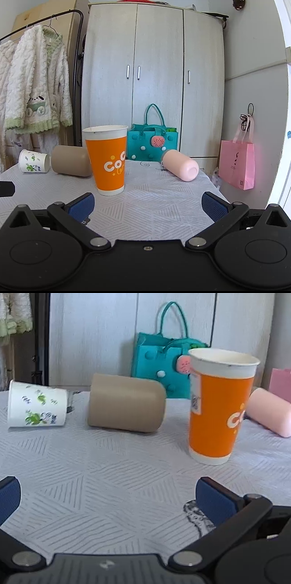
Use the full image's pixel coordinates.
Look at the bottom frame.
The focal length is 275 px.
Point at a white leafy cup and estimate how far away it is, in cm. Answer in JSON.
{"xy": [38, 409], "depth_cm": 35.4}
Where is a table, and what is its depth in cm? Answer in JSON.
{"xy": [109, 482], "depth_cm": 28.5}
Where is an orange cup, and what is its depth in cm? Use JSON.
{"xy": [219, 405], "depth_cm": 28.7}
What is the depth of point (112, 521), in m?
0.231
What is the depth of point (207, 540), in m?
0.067
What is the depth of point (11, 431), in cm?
36.5
